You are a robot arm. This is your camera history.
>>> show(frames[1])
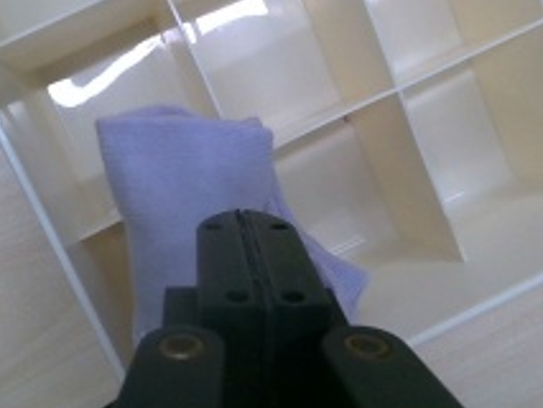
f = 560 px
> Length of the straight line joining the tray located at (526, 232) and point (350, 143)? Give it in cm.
Approximately 7.3 cm.
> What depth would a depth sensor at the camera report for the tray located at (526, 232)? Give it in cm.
The camera is 20.4 cm from the tray located at (526, 232).
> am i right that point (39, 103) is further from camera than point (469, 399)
Nope
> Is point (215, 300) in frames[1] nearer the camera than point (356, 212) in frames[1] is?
Yep
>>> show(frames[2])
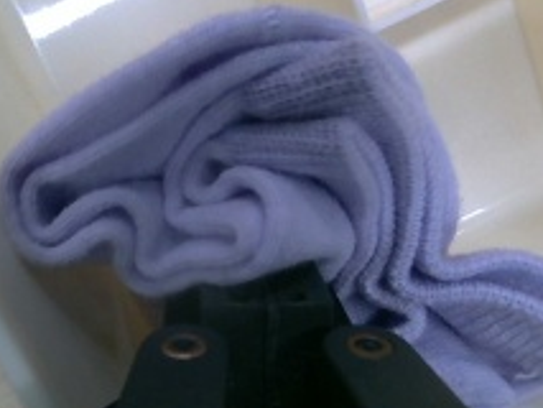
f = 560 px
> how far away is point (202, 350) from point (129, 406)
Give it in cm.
Roughly 1.4 cm.
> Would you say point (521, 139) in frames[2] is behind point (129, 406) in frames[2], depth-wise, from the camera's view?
Yep
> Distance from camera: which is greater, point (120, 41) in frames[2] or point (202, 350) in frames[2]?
Point (120, 41) in frames[2] is deeper.
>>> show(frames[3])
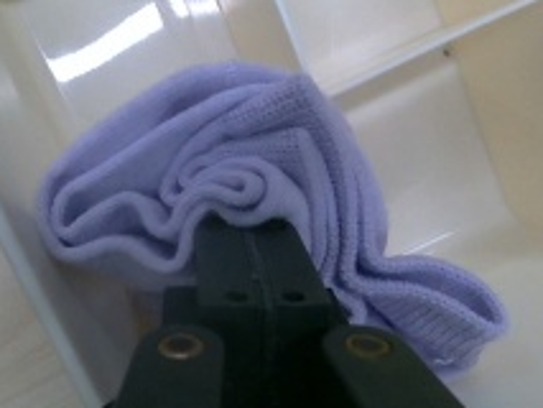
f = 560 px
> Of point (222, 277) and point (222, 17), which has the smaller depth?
Point (222, 277) is the nearer one.
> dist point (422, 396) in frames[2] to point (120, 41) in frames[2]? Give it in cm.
approx 9.3 cm
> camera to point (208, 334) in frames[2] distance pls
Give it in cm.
Roughly 7.3 cm from the viewpoint.
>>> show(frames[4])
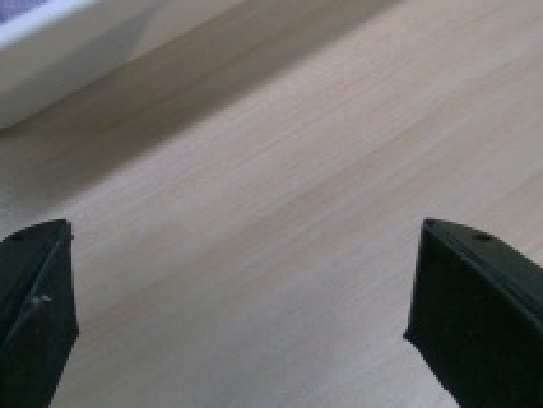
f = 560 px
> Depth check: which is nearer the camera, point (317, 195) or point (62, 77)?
That would be point (62, 77).
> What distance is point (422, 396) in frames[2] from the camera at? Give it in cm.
The depth is 6.5 cm.
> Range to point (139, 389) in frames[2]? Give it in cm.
6.2 cm from the camera.
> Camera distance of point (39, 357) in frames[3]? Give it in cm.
Estimated at 15.2 cm.
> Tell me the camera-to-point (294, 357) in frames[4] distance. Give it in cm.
It's 16.9 cm away.
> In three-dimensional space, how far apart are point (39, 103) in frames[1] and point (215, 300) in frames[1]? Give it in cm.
They're about 15.9 cm apart.
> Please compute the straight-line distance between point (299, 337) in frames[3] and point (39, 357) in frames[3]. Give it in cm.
About 10.5 cm apart.
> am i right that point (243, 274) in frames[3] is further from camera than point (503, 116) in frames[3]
Nope
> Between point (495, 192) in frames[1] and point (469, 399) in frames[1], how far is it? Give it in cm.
Close to 9.5 cm.
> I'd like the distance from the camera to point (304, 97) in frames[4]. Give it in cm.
Roughly 17.6 cm.
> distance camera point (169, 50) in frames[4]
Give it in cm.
Roughly 15.9 cm.
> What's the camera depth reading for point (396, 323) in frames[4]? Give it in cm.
I'd estimate 18.5 cm.
